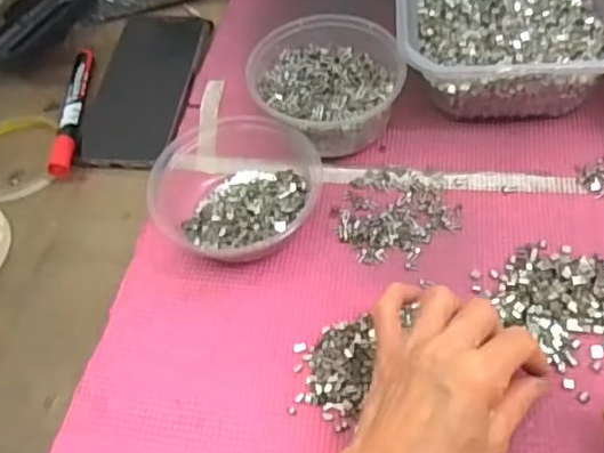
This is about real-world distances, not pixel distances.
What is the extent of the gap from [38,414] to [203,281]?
128mm

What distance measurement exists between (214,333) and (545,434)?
0.702 feet

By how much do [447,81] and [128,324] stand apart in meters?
0.28

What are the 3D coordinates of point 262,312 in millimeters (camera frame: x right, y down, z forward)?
(-26, 56, 445)

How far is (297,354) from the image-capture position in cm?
42.3

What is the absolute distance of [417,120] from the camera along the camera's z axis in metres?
0.52

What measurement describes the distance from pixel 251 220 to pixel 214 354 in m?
0.09

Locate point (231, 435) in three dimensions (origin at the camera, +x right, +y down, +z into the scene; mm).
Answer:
(-41, 124, 403)

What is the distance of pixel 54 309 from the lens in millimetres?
478

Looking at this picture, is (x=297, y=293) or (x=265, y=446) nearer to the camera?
(x=265, y=446)

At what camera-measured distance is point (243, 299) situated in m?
0.45

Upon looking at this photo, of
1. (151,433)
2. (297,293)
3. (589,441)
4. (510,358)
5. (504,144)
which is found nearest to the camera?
(510,358)

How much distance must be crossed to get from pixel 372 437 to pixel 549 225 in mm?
210

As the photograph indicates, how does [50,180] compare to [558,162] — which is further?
[50,180]

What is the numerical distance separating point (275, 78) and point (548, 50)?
206mm

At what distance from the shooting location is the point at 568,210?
0.45 meters

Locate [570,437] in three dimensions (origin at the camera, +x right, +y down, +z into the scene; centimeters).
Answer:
(15.4, 12.2, 36.9)

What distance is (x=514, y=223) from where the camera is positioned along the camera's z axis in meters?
0.45

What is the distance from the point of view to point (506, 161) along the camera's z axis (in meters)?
0.49

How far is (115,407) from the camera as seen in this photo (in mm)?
420

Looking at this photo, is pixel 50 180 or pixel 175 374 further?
pixel 50 180

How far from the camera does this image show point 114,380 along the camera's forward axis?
431 mm

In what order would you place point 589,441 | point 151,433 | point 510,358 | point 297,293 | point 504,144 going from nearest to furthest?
1. point 510,358
2. point 589,441
3. point 151,433
4. point 297,293
5. point 504,144
